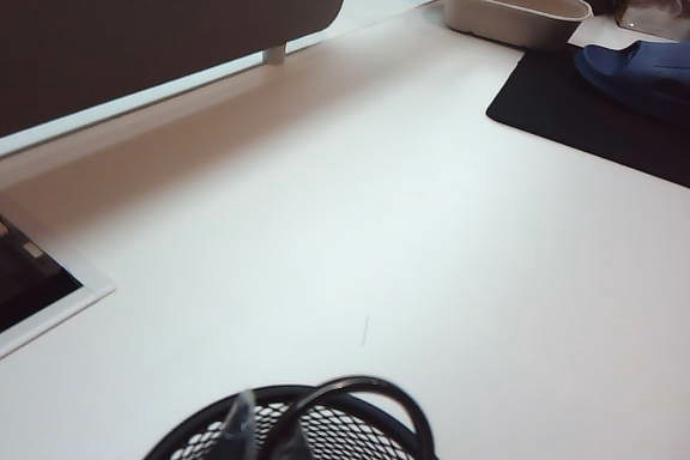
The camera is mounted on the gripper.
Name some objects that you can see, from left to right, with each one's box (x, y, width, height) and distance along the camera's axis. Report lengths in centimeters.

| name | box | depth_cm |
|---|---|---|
| black mouse pad | [488, 46, 202, 141] | 58.6 |
| blue plastic object | [575, 41, 115, 86] | 55.9 |

